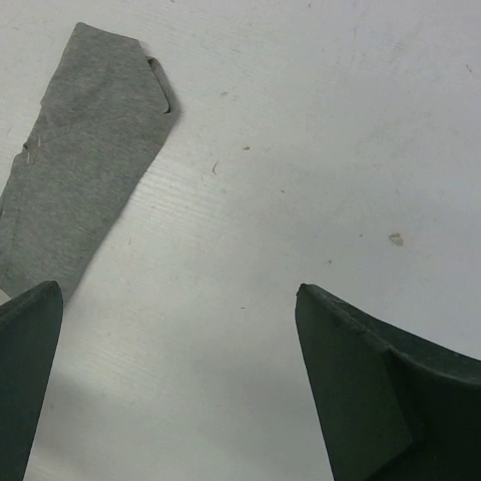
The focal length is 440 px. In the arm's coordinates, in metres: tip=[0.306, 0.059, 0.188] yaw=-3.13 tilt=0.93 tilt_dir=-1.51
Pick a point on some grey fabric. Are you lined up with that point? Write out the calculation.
Grey fabric: pixel (108, 115)
Going straight down, the gripper lands at: (199, 276)
Gap right in the picture ≈ -0.071 m
Gap up in the picture ≈ 0.126 m
Picture right, in the arm's axes = (cos(yaw), sin(yaw)) = (cos(-3.13), sin(-3.13)) = (-1.000, -0.012)
Picture up, in the arm's axes = (-sin(yaw), cos(yaw)) = (0.012, -1.000)
Move = gap right × picture right + gap up × picture up = -0.071 × (-1.000, -0.012) + 0.126 × (0.012, -1.000) = (0.073, -0.125) m
New position = tip + move = (0.306, 0.059) + (0.073, -0.125) = (0.379, -0.066) m
Distance to move = √(0.073² + (-0.125)²) = 0.145 m
Lined up (within 0.02 m)? 0.145 ≥ 0.02, so no
